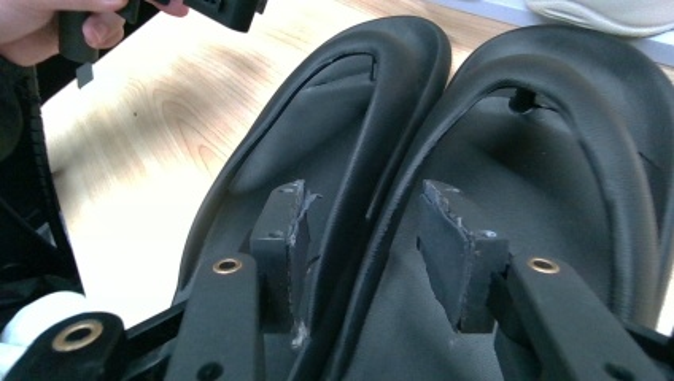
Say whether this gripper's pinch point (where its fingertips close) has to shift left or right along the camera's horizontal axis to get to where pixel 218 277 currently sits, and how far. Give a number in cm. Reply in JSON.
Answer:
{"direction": "left", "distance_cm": 3.2}

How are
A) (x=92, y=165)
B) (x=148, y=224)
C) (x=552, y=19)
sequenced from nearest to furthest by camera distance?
(x=552, y=19)
(x=148, y=224)
(x=92, y=165)

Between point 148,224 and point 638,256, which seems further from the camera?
point 148,224

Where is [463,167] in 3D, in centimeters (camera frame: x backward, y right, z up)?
(-18.0, 6.7, 1.2)

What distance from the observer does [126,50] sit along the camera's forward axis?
0.41 meters

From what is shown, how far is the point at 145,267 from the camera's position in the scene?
23.4 centimetres

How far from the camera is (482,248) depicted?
73 millimetres

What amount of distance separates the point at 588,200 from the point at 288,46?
0.25 metres

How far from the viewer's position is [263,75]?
0.970ft

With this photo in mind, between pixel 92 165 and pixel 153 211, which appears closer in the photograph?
pixel 153 211

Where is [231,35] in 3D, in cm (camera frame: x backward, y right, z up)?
(-34.7, -10.5, 15.8)

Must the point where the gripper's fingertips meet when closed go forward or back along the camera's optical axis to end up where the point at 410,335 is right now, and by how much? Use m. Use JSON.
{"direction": "forward", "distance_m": 0.041}

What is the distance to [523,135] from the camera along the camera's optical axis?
0.18m

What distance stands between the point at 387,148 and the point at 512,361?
4.02 inches

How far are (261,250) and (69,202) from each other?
31.2cm

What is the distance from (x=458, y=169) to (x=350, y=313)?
93mm

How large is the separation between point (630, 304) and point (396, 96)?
0.371 ft

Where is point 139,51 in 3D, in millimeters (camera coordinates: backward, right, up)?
(-397, -228, 162)

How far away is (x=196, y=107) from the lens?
1.002 ft

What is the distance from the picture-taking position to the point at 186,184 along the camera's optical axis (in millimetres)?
260

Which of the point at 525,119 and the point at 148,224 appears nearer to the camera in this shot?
the point at 525,119

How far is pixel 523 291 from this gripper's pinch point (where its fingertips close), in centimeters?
5.6

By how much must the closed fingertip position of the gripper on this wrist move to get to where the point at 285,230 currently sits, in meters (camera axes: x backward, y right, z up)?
(0.035, -0.020, -0.001)

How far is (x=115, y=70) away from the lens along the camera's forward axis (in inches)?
15.44

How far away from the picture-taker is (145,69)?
370mm

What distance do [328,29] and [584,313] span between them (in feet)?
0.96

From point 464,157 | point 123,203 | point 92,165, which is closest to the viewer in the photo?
point 464,157
